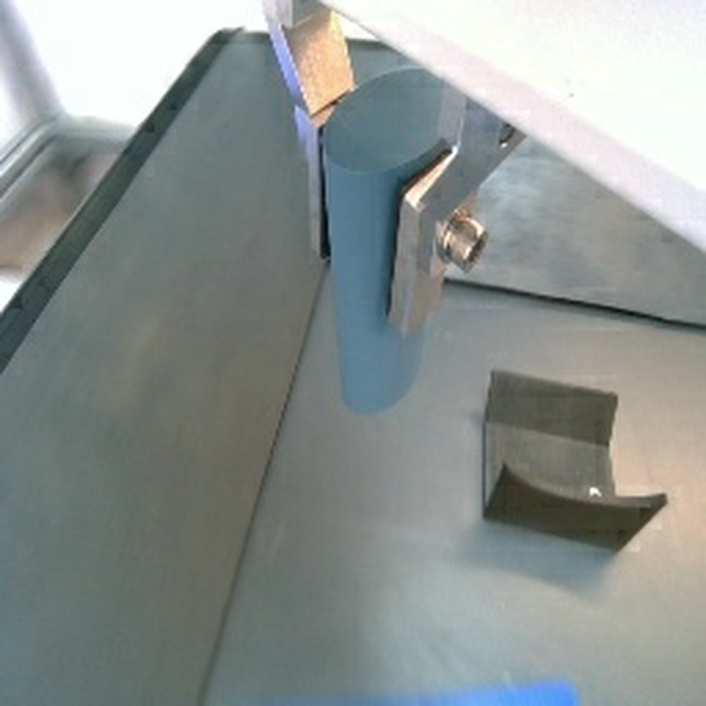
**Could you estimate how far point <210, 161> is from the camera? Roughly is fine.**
About 444 millimetres.

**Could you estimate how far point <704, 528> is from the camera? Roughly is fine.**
About 384 millimetres.

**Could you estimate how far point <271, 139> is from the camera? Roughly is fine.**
About 521 millimetres.

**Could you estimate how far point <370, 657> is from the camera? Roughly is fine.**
About 341 millimetres.

